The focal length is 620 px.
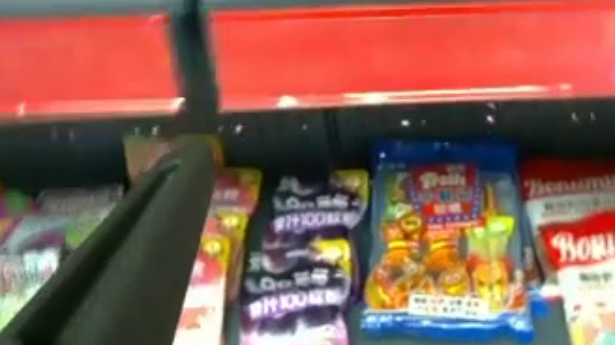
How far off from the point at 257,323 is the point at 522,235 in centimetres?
27.2

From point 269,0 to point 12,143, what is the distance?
0.593 meters

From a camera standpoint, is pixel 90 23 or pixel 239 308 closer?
pixel 90 23

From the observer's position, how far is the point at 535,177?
655mm

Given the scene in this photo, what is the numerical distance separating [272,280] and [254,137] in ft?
0.573

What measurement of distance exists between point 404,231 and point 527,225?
131 mm

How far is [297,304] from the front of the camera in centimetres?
58.4

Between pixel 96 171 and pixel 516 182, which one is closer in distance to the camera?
pixel 516 182

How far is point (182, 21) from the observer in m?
0.254

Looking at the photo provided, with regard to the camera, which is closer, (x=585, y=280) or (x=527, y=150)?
(x=585, y=280)

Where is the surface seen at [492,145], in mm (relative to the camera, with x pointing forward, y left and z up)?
(661, -205, 30)

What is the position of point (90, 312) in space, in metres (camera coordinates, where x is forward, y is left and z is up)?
(0.089, 0.029, -0.019)

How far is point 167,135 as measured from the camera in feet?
2.371

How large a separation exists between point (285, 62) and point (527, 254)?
42.3 centimetres

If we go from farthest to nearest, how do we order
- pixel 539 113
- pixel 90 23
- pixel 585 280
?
pixel 539 113
pixel 585 280
pixel 90 23

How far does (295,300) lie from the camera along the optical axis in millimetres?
587

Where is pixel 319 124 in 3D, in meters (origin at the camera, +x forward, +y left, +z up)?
(0.685, -0.016, 0.052)

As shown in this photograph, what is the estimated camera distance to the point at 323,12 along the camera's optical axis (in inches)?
9.44

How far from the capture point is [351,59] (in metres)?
0.244

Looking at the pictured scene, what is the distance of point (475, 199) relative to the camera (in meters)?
0.615

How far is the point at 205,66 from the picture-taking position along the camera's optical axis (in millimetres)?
259

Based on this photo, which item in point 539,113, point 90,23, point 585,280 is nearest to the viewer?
point 90,23

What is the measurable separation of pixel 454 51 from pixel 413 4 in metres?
0.024
